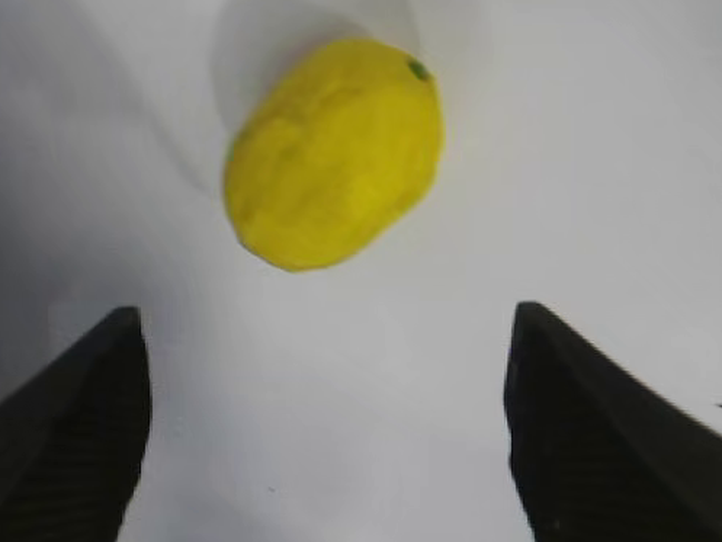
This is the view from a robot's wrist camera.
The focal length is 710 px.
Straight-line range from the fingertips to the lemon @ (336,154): 5.8 cm.
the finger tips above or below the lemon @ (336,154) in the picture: Below.
